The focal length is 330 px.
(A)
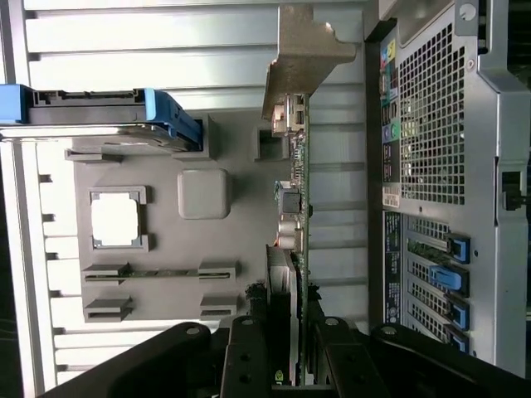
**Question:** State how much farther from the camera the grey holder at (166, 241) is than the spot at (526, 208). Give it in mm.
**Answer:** 160 millimetres

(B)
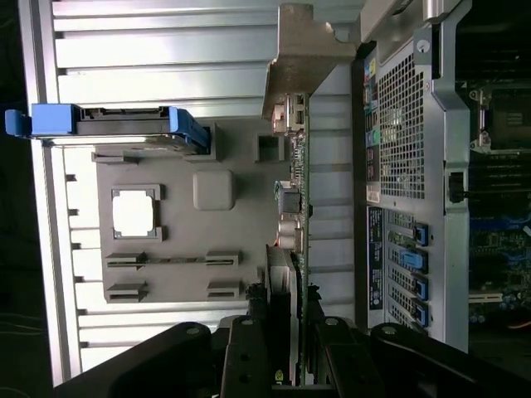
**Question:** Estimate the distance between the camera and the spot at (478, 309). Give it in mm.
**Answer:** 369 millimetres

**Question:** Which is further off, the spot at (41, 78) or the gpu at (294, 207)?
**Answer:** The spot at (41, 78)

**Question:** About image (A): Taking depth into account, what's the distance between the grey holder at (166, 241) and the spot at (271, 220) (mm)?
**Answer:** 107 millimetres

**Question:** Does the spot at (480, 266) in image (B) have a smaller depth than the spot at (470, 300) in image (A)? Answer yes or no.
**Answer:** No

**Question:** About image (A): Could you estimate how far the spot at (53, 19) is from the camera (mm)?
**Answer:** 320 millimetres

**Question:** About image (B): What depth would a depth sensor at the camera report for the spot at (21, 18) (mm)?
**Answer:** 365 millimetres

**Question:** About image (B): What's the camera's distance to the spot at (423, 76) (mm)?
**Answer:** 232 millimetres

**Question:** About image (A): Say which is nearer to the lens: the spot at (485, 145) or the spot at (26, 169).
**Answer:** The spot at (485, 145)

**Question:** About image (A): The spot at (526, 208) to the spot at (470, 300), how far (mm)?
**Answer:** 60 millimetres

